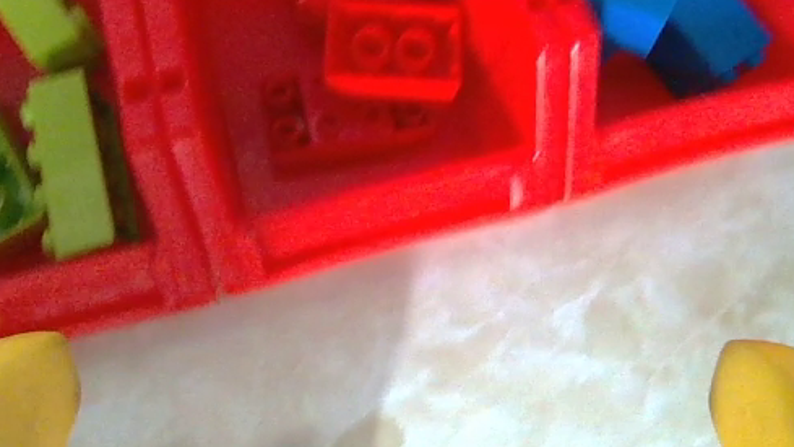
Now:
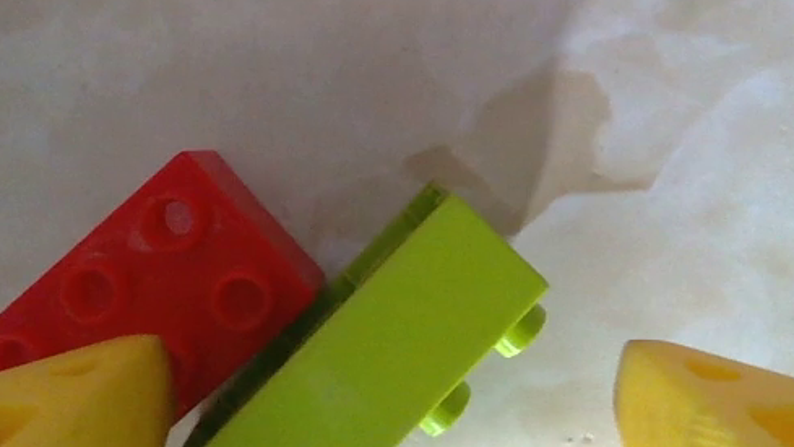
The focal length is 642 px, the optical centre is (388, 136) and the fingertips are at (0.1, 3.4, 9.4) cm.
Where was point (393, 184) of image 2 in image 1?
out of view
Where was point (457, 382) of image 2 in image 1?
out of view
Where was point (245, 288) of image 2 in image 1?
out of view
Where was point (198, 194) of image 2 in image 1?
out of view
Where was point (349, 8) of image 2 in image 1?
[267, 387]
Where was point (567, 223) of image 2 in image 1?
out of view
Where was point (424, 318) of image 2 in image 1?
out of view
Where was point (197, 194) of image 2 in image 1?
out of view
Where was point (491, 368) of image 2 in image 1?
out of view
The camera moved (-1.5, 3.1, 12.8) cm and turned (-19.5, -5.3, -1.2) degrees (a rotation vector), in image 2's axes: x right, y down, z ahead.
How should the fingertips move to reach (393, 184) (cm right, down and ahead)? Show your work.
Match in image 1: out of view, so can't triangulate
Estimated depth ≈ 11.9 cm
Right of the camera = (x - centre x) · depth / focal length = (393 - 388) · 11.9 / 642 = 0.1 cm
Down from the camera = (y - centre y) · depth / focal length = (184 - 136) · 11.9 / 642 = 0.9 cm
From the fingertips = (right, down, depth) - fingertips = (0.1, 0.9, 11.9) - (0.1, 3.4, 9.4) = (0.0, -2.5, 2.5) cm
Between the fingers? no
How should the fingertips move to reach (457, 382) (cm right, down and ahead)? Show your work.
Match in image 1: out of view, so can't triangulate
Estimated depth ≈ 8.7 cm
Right of the camera = (x - centre x) · depth / focal length = (457 - 388) · 8.7 / 642 = 0.9 cm
Down from the camera = (y - centre y) · depth / focal length = (382 - 136) · 8.7 / 642 = 3.3 cm
From the fingertips = (right, down, depth) - fingertips = (0.9, 3.3, 8.7) - (0.1, 3.4, 9.4) = (0.8, -0.1, -0.7) cm
Between the fingers? yes
